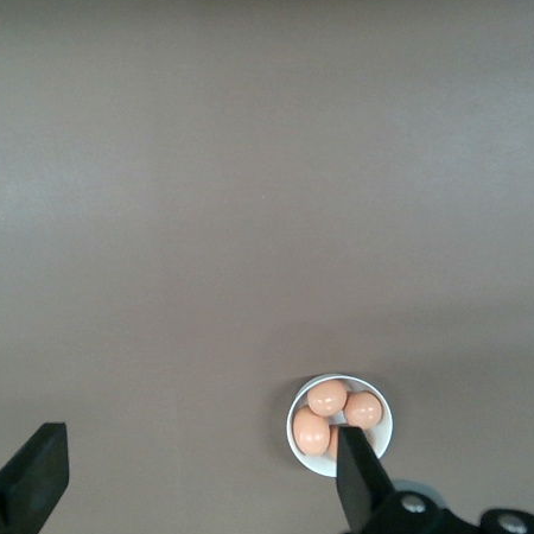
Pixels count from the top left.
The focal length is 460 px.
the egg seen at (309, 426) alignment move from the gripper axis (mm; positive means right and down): (+95, +156)
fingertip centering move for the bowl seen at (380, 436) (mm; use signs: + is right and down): (+176, +169)
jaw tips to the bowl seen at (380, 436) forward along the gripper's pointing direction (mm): 334
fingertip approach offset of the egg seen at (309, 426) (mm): 332
